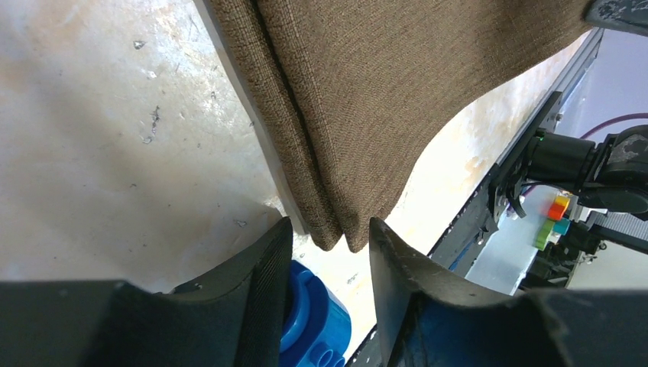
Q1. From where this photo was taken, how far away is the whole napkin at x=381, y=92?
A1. Roughly 0.161 meters

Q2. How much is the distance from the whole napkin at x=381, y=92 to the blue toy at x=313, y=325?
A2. Roughly 0.113 meters

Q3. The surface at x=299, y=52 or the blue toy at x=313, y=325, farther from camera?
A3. The blue toy at x=313, y=325

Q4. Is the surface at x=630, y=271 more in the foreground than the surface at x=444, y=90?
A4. No

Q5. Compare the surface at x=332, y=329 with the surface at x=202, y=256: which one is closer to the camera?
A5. The surface at x=202, y=256

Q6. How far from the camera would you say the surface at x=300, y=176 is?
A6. Roughly 0.135 meters

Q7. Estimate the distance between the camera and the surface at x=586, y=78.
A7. Roughly 0.549 meters

